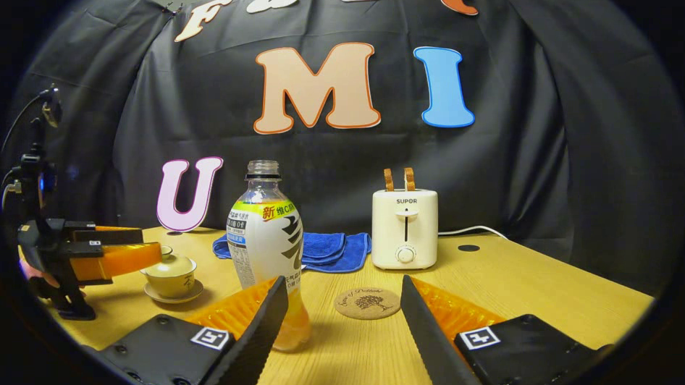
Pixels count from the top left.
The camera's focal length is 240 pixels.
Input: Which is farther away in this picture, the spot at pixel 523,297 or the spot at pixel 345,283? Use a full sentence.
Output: Given the spot at pixel 523,297 and the spot at pixel 345,283, the farther one from the lens is the spot at pixel 345,283.
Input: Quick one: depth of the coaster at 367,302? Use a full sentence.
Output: The distance between the camera and the coaster at 367,302 comes out to 293 mm.
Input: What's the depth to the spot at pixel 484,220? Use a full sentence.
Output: Looking through the camera, the spot at pixel 484,220 is about 616 mm away.
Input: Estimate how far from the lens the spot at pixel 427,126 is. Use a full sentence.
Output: The range from the camera to the spot at pixel 427,126 is 611 mm.
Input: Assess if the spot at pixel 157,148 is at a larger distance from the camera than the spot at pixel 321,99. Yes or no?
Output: yes
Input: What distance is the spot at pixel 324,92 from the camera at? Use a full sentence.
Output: The spot at pixel 324,92 sits 603 mm from the camera.
